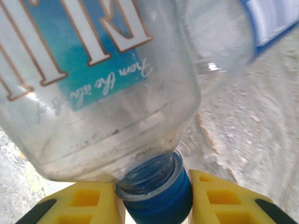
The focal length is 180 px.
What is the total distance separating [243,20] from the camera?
9.1 cm

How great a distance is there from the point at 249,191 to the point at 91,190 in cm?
5.9

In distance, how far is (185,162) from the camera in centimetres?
15.9

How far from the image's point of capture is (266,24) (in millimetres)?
94

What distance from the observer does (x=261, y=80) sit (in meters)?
0.17

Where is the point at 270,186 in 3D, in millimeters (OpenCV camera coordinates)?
(124, 77, 189)

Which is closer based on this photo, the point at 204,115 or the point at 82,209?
the point at 82,209

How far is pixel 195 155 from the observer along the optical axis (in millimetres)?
161

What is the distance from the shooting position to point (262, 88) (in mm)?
168

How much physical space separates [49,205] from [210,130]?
133 mm

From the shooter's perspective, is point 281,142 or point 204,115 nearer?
point 204,115

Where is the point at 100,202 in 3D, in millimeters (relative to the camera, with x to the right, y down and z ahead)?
(-18, 31, 63)

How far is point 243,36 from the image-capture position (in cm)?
9.2

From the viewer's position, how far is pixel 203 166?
0.17m

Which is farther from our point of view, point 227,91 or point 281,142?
point 281,142

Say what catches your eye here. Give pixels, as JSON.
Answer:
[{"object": "clear bottle", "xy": [103, 112]}]

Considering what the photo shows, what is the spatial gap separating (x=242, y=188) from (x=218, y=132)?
9.8 centimetres
